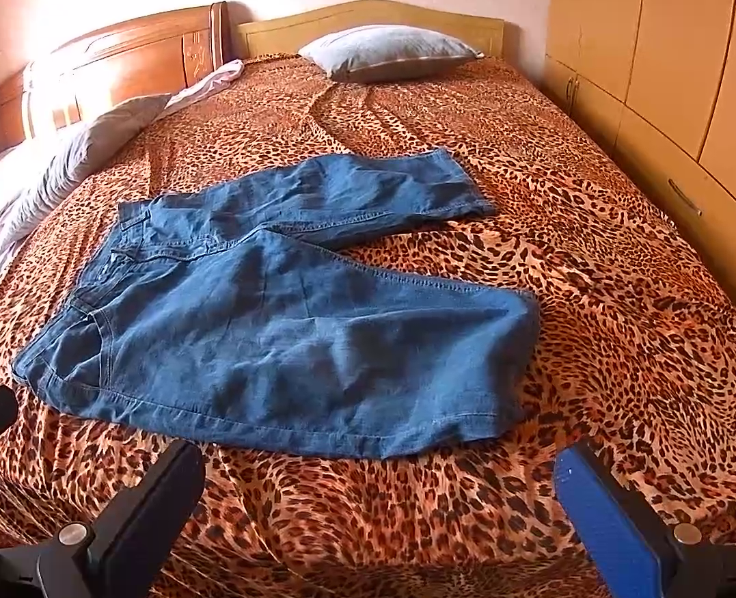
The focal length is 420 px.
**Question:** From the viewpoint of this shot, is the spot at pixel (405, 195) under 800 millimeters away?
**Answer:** yep

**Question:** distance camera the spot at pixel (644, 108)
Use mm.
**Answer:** The camera is 903 millimeters from the spot at pixel (644, 108).

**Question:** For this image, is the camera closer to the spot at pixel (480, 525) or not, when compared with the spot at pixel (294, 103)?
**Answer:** yep

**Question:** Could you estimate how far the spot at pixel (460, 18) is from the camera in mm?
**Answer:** The camera is 1505 millimeters from the spot at pixel (460, 18).

